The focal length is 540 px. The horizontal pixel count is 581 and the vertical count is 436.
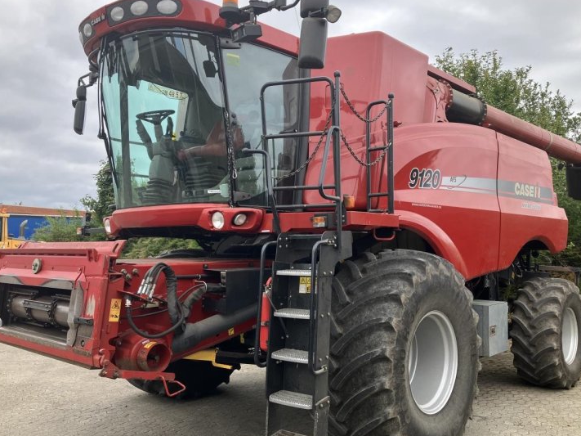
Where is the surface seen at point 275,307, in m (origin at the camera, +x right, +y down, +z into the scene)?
(-0.09, 0.53, 3.24)

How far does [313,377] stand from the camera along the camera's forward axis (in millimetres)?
3037

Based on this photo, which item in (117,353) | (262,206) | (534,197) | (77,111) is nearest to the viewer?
(117,353)

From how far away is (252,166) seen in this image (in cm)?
394

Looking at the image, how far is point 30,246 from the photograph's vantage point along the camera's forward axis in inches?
151

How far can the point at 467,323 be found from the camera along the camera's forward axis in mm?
3921

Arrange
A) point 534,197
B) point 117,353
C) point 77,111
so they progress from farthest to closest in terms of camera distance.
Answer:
point 534,197 → point 77,111 → point 117,353

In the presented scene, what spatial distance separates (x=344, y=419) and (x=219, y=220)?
1.50m

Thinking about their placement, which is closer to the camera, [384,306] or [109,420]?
[384,306]

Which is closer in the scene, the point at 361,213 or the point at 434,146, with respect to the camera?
the point at 361,213

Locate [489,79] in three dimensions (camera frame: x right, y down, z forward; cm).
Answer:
(479, -332, 1298)

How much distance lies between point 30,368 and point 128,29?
4.73 meters

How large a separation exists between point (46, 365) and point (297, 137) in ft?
15.7

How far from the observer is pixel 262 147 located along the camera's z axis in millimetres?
3933

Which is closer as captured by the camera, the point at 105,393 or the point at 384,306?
the point at 384,306

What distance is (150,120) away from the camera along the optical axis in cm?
402

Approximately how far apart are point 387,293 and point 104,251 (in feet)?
5.52

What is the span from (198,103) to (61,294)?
159cm

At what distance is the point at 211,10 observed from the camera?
374 cm

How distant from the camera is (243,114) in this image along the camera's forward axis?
391cm

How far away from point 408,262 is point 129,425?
264 cm

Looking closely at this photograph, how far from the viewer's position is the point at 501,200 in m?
5.20

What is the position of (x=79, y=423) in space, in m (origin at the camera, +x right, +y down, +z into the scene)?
(-1.74, 1.70, 4.49)
